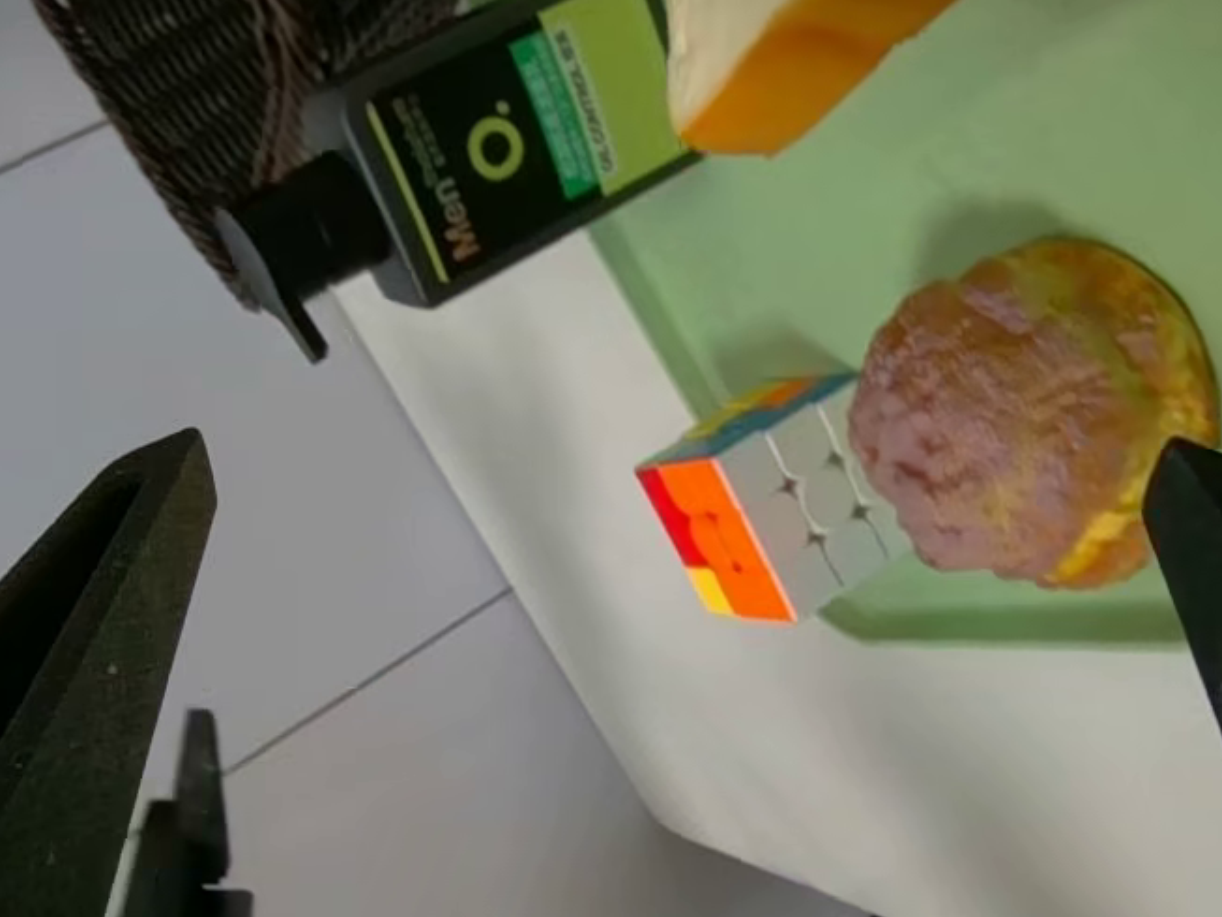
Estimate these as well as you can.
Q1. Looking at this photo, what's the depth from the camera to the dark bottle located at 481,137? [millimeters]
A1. 319 mm

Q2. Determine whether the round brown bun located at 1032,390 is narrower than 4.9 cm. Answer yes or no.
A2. No

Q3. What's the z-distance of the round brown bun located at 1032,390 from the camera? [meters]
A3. 0.237 m

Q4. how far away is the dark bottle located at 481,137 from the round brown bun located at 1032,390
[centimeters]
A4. 15.9 cm

